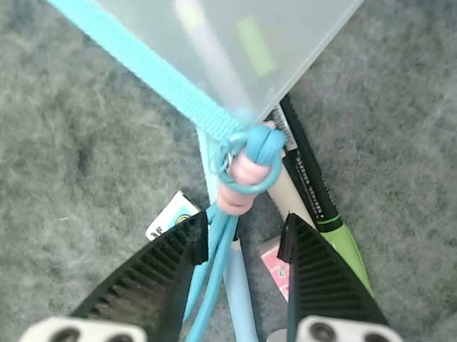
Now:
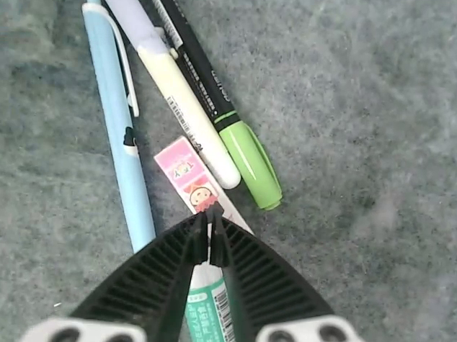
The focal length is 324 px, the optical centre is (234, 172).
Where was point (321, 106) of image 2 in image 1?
[422, 207]
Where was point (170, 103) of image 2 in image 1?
[277, 201]
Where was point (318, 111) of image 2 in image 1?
[419, 213]
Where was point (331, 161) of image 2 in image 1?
[424, 261]
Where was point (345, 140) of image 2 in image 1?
[441, 240]
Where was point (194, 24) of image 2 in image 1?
[305, 118]
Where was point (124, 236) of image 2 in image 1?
[222, 310]
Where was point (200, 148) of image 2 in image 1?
hidden
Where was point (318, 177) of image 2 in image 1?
[409, 275]
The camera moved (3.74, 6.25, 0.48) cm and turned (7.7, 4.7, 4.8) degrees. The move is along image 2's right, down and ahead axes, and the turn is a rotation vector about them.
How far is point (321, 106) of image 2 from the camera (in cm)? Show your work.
Same point in image 1: (422, 207)
Lens distortion: small
Without the rotation = (422, 207) rotated by (-7.7, -4.7, -4.8) degrees = (395, 235)
Shift in y = 235 - 106 = 129 px
Pixels from centre = 235 - 172 = 63 px
Depth = (focal length · move down - pixels from centre · move ahead) / shift = (324 · 6.25 - 63 · 0.48) / 129 = (2025 - 30.24) / 129 = 1994.76 / 129 = 15.5 cm
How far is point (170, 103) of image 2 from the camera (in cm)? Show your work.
Same point in image 1: (277, 201)
Lens distortion: small
Without the rotation = (277, 201) rotated by (-7.7, -4.7, -4.8) degrees = (255, 243)
Shift in y = 243 - 103 = 140 px
Pixels from centre = 243 - 172 = 71 px
Depth = (focal length · move down - pixels from centre · move ahead) / shift = (324 · 6.25 - 71 · 0.48) / 140 = (2025 - 34.08) / 140 = 1990.92 / 140 = 14.2 cm
